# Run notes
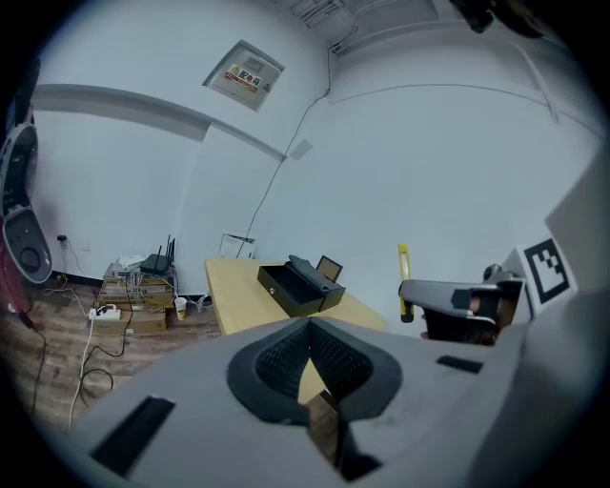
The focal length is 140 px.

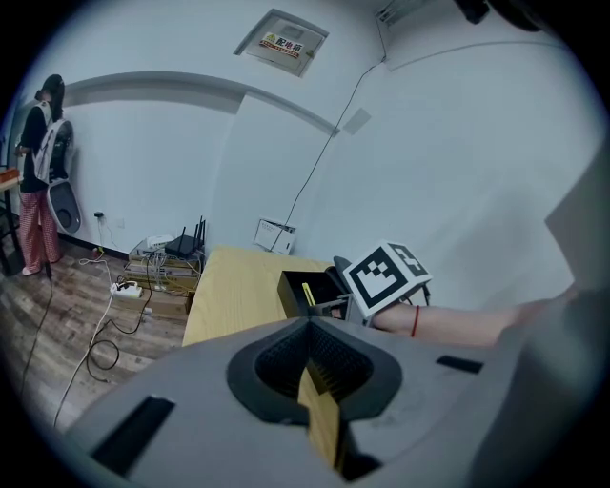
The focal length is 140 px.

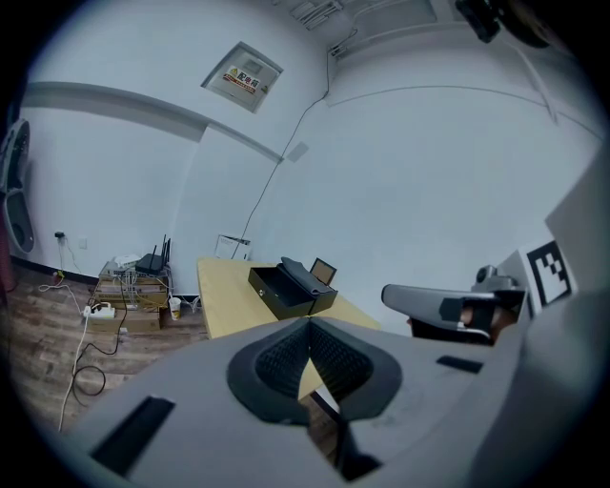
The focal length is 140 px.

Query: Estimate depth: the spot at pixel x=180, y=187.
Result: 0.796 m from the camera.
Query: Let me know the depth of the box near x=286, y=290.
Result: Its depth is about 0.562 m.
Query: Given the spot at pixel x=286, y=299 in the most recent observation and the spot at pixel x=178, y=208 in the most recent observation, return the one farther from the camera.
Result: The spot at pixel x=178, y=208 in the most recent observation is deeper.
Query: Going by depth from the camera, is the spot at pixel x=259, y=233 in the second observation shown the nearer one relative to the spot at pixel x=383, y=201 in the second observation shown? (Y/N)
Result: N
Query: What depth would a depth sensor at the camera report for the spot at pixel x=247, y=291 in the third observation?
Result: It's roughly 0.466 m from the lens.
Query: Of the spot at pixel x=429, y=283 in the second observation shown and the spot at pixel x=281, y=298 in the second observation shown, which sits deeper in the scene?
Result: The farther one is the spot at pixel x=429, y=283 in the second observation shown.
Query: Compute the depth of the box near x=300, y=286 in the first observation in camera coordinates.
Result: About 0.550 m from the camera.
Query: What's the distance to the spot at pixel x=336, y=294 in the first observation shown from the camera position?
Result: 0.527 m from the camera.
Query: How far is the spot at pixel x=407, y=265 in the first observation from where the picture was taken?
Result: The camera is 0.159 m from the spot at pixel x=407, y=265 in the first observation.
